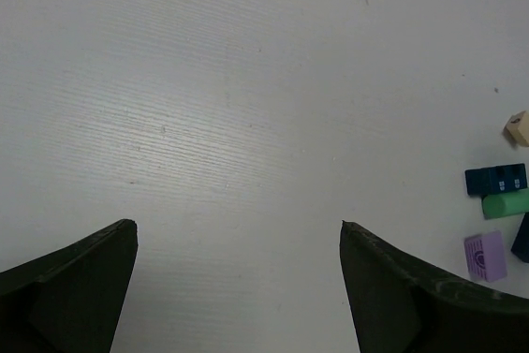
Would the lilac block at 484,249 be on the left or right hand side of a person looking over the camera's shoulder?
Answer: right
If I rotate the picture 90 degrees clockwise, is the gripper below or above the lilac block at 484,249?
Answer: above
